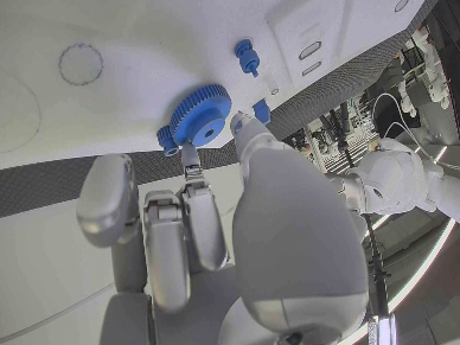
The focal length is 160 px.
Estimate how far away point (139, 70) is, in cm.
7.9
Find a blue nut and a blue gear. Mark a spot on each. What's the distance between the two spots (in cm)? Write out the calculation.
Blue nut: at (249, 61), depth ~ 10.2 cm
Blue gear: at (199, 116), depth ~ 13.6 cm
Gap across the image ~ 4.7 cm
Depth gap = 13.6 - 10.2 = 3.4 cm
Distance = sqrt(gap across the image**2 + depth gap**2) = sqrt(4.7**2 + 3.4**2) = 5.8 cm
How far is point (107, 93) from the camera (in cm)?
7.7
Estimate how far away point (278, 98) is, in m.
0.231
